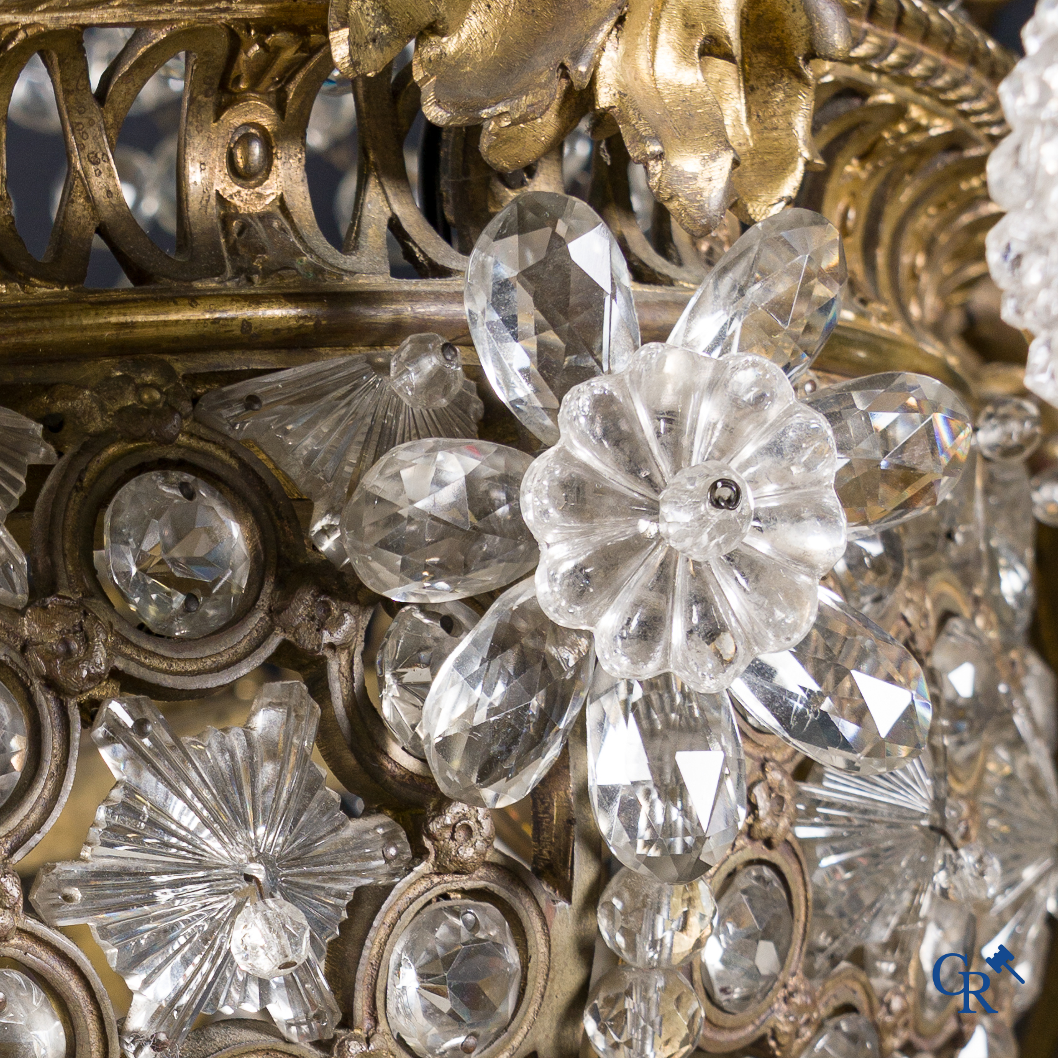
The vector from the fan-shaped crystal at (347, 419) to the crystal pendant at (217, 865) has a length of 0.08m.
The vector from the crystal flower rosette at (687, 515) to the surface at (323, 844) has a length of 0.08m.
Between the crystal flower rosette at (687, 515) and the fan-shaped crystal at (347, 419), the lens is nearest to the crystal flower rosette.
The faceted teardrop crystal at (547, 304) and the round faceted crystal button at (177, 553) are 0.07m apart.
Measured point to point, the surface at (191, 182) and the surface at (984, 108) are 0.17m apart.
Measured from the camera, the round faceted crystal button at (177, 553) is 0.32m away.
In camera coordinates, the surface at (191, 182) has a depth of 0.33m.
